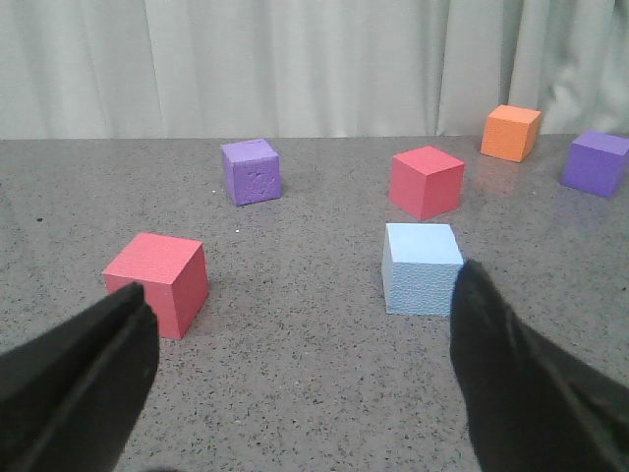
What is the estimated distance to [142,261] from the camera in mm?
400

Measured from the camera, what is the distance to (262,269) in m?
0.49

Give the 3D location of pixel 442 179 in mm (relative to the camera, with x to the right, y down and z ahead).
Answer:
(146, -40, 554)

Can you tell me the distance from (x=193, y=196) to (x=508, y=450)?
57.3 cm

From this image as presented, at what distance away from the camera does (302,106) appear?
768mm

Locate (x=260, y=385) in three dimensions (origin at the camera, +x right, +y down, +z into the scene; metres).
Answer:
(-0.041, 0.130, 0.367)

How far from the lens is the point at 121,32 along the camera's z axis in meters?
0.70

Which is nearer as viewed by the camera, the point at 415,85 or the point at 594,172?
the point at 594,172

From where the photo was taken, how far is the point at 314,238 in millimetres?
538

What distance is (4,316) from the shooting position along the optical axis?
17.02 inches

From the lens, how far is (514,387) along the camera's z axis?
3.31 inches

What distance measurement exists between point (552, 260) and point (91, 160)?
0.62m

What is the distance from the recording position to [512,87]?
2.473ft

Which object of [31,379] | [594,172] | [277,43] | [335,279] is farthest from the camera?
[277,43]

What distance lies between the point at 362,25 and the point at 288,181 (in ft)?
0.84

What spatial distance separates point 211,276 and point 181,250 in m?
0.07

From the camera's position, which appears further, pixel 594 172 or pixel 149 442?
pixel 594 172

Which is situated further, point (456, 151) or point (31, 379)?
point (456, 151)

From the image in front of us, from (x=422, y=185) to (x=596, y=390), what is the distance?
0.49 m

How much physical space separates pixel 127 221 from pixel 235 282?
18.2 cm

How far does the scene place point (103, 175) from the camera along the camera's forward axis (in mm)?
672

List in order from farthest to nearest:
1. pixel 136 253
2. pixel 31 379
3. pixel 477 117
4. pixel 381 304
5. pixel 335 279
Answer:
pixel 477 117, pixel 335 279, pixel 381 304, pixel 136 253, pixel 31 379

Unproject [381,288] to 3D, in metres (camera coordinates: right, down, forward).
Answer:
(0.064, 0.072, 0.465)
